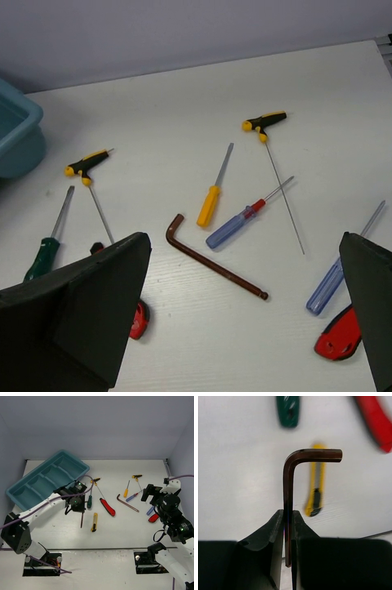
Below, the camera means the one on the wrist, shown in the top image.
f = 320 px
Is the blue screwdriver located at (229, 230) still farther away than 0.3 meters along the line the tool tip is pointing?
Nope
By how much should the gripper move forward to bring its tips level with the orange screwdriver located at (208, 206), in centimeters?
~21.3 centimeters
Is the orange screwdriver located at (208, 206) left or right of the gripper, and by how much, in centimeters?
5.3 centimeters to the left
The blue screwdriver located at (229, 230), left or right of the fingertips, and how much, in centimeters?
2.0 centimeters to the left
